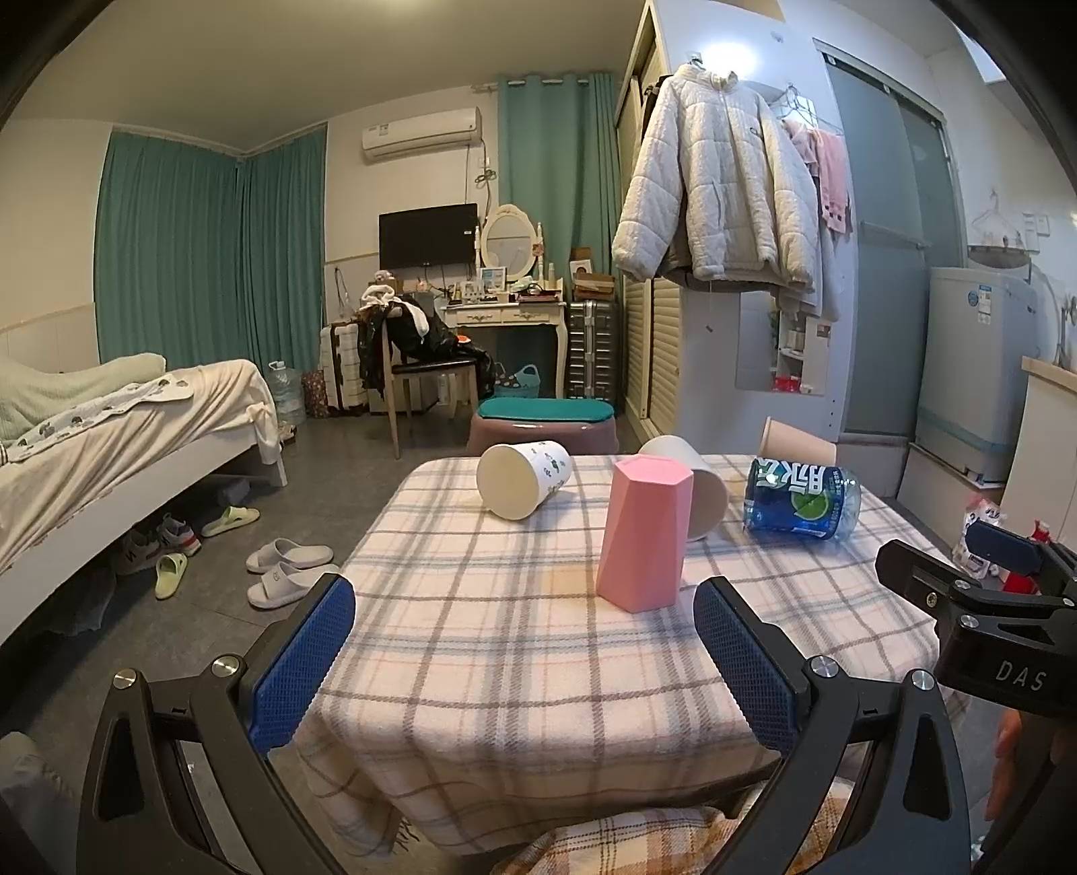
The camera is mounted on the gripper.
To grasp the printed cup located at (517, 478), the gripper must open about 0.090 m.
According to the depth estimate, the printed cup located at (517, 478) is 0.374 m from the camera.
